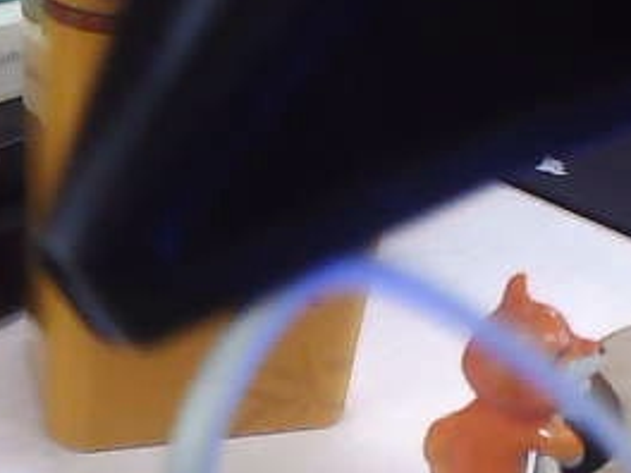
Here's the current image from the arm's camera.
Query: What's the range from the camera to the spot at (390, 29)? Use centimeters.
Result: 10.0 cm
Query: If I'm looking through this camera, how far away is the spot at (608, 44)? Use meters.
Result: 0.110 m
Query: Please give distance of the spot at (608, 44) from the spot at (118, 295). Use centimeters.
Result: 5.6 cm
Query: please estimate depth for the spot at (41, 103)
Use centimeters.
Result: 24.4 cm
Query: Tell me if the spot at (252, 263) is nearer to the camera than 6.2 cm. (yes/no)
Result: no
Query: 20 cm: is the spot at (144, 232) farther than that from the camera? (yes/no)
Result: no
